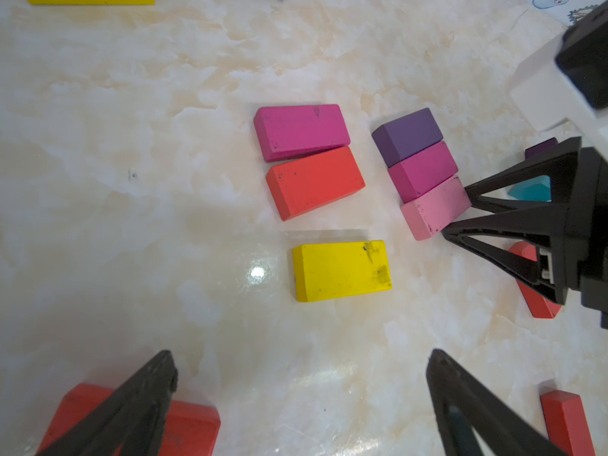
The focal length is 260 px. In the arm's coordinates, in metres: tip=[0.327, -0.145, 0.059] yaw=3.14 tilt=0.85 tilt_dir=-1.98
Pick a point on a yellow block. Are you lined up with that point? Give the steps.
Yellow block: at (335, 269)
Spot straight below the gripper: (265, 346)
Gap right in the image ≈ 0.036 m
Gap up in the image ≈ 0.038 m
Image right, in the arm's axes = (cos(yaw), sin(yaw)) = (cos(3.14), sin(3.14)) = (-1.000, 0.002)
Image up, in the arm's axes = (-sin(yaw), cos(yaw)) = (-0.002, -1.000)
Move = gap right × image right + gap up × image up = 0.036 × (-1.000, 0.002) + 0.038 × (-0.002, -1.000) = (-0.036, -0.038) m
New position = tip + move = (0.327, -0.145) + (-0.036, -0.038) = (0.291, -0.183) m
Distance to move = √((-0.036)² + (-0.038)²) = 0.052 m
Lined up (within 0.02 m)? 0.052 ≥ 0.02, so no
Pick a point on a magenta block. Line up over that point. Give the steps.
Magenta block: at (428, 168)
Spot straight below the gripper: (265, 346)
Gap right in the image ≈ 0.121 m
Gap up in the image ≈ 0.114 m
Image right, in the arm's axes = (cos(yaw), sin(yaw)) = (cos(3.14), sin(3.14)) = (-1.000, 0.002)
Image up, in the arm's axes = (-sin(yaw), cos(yaw)) = (-0.002, -1.000)
Move = gap right × image right + gap up × image up = 0.121 × (-1.000, 0.002) + 0.114 × (-0.002, -1.000) = (-0.121, -0.114) m
New position = tip + move = (0.327, -0.145) + (-0.121, -0.114) = (0.206, -0.259) m
Distance to move = √((-0.121)² + (-0.114)²) = 0.166 m
Lined up already (within 0.02 m)? 0.166 ≥ 0.02, so no
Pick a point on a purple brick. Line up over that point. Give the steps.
Purple brick: at (407, 134)
Spot straight below the gripper: (265, 346)
Gap right in the image ≈ 0.104 m
Gap up in the image ≈ 0.137 m
Image right, in the arm's axes = (cos(yaw), sin(yaw)) = (cos(3.14), sin(3.14)) = (-1.000, 0.002)
Image up, in the arm's axes = (-sin(yaw), cos(yaw)) = (-0.002, -1.000)
Move = gap right × image right + gap up × image up = 0.104 × (-1.000, 0.002) + 0.137 × (-0.002, -1.000) = (-0.104, -0.137) m
New position = tip + move = (0.327, -0.145) + (-0.104, -0.137) = (0.223, -0.282) m
Distance to move = √((-0.104)² + (-0.137)²) = 0.172 m
Lined up already (within 0.02 m)? 0.172 ≥ 0.02, so no
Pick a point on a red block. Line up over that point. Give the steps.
Red block: at (564, 413)
Spot straight below the gripper: (265, 346)
Gap right in the image ≈ 0.237 m
Gap up in the image ≈ -0.059 m
Image right, in the arm's axes = (cos(yaw), sin(yaw)) = (cos(3.14), sin(3.14)) = (-1.000, 0.002)
Image up, in the arm's axes = (-sin(yaw), cos(yaw)) = (-0.002, -1.000)
Move = gap right × image right + gap up × image up = 0.237 × (-1.000, 0.002) + (-0.059) × (-0.002, -1.000) = (-0.237, 0.059) m
New position = tip + move = (0.327, -0.145) + (-0.237, 0.059) = (0.090, -0.086) m
Distance to move = √((-0.237)² + 0.059²) = 0.244 m
Lined up already (within 0.02 m)? 0.244 ≥ 0.02, so no
